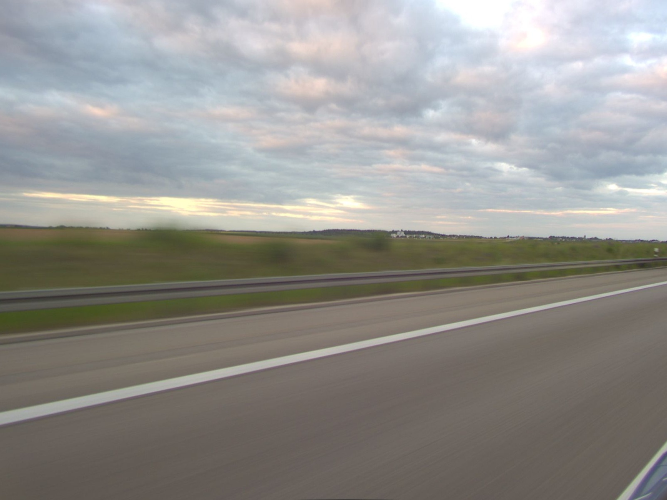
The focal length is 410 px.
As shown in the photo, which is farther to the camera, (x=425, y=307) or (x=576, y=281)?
(x=576, y=281)

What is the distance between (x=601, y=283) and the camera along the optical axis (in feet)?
51.5

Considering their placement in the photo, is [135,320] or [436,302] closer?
[135,320]

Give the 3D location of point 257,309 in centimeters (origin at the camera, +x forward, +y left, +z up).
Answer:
(895, 163, -122)

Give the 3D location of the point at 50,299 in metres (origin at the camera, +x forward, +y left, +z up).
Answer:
(6.73, 4.48, -0.75)

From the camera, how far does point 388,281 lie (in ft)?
40.8

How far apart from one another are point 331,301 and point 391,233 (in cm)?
708

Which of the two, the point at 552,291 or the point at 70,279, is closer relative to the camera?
the point at 70,279

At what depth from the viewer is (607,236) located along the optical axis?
3187 cm

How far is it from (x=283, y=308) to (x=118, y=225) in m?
5.81

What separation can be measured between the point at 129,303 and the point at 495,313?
739 centimetres

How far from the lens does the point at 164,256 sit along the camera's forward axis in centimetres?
1108

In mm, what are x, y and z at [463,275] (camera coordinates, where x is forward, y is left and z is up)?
(13626, -4334, -800)

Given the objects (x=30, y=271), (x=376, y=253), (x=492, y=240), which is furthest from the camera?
(x=492, y=240)

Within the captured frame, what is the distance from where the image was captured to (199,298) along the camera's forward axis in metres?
8.91

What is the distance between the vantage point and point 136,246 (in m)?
11.0

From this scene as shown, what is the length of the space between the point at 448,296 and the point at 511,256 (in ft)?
36.9

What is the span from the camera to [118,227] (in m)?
11.8

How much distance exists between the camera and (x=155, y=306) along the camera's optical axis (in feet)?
27.3

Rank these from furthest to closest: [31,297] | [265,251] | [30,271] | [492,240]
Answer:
[492,240] > [265,251] > [30,271] > [31,297]

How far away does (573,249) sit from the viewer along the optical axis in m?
26.8

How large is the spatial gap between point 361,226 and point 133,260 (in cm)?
846

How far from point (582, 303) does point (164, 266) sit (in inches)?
421
